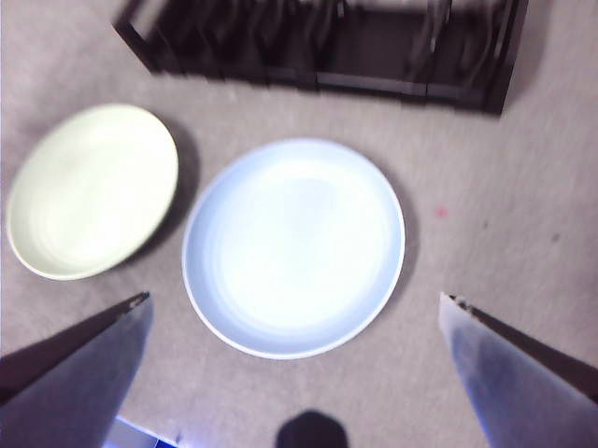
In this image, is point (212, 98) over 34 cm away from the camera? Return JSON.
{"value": true}
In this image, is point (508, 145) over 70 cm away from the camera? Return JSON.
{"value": false}
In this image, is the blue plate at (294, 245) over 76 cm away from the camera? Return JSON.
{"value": false}
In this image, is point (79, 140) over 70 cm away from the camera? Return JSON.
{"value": false}
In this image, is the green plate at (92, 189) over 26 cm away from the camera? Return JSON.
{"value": true}
